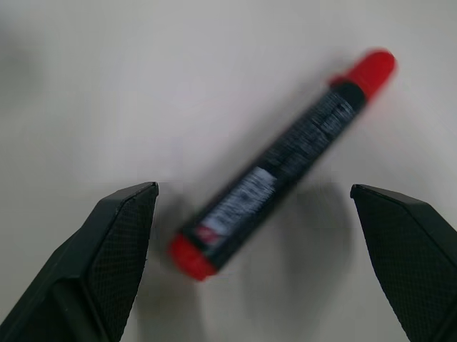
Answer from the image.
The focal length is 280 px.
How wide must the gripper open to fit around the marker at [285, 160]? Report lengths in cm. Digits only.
1.7
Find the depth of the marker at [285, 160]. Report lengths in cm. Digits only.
9.9
